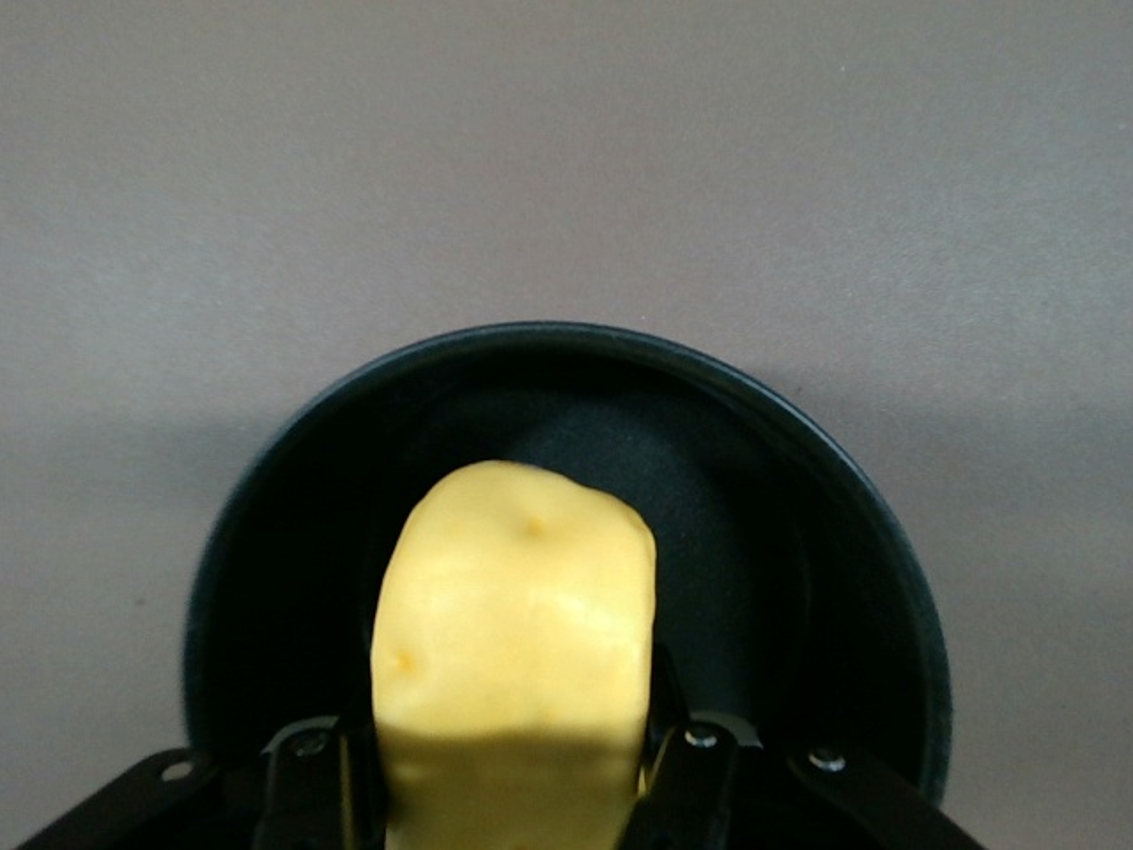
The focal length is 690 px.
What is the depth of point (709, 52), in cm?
21.4
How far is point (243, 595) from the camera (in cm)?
17.6
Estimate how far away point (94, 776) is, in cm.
25.6
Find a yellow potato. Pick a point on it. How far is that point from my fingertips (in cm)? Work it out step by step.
Where the fingertips would meet: at (525, 677), depth ≈ 16.4 cm
Yellow potato: at (514, 624), depth ≈ 12.1 cm
Forward = object depth − fingertip depth = 12.1 − 16.4 = -4.3 cm
Right of the fingertips ≈ 0.1 cm
Down from the fingertips ≈ -2.5 cm
Straight-line distance = √(forward² + right² + down²) = √((-4.3)² + 0.1² + (-2.5)²) = 5.0 cm
